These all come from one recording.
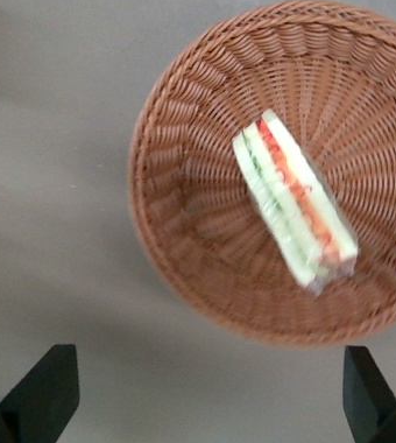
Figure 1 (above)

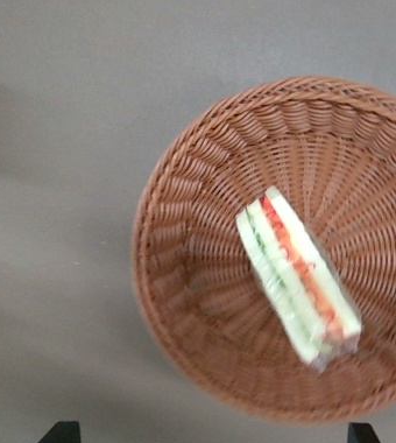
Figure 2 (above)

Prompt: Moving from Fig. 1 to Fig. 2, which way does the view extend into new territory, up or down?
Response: up

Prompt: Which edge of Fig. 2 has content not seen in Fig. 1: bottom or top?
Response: top

